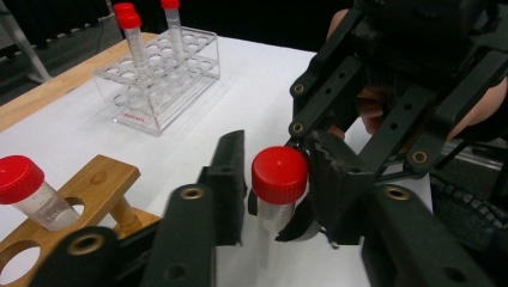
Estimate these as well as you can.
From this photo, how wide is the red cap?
2.0 cm.
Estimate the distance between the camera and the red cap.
9.5 cm.
